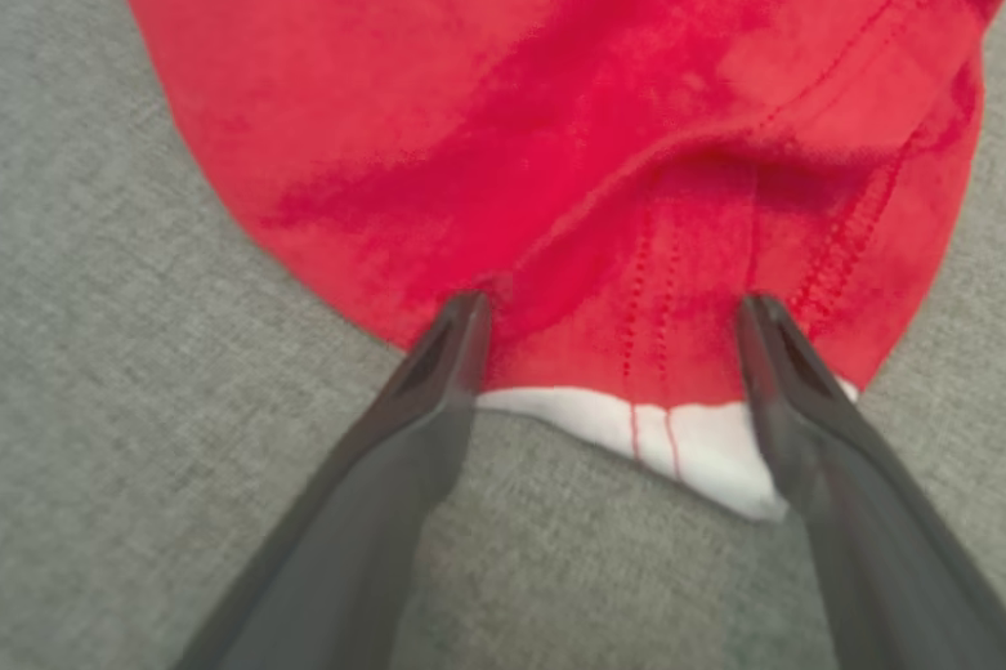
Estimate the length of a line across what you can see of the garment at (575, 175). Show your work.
Actual size ≈ 12.7 cm
Edge pixels: (206, 175), (966, 175)
Size in the image = 966 − 206 = 760 px
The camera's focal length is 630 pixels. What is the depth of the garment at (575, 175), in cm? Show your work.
Distance = focal length × actual size ÷ size in the image = 630 × 12.7 ÷ 760 = 10.5 cm
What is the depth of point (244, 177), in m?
0.093
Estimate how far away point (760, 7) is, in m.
0.112
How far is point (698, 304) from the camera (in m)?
0.097
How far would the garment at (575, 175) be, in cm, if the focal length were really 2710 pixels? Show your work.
Distance = focal length × actual size ÷ size in the image = 2710 × 12.7 ÷ 760 = 45.3 cm
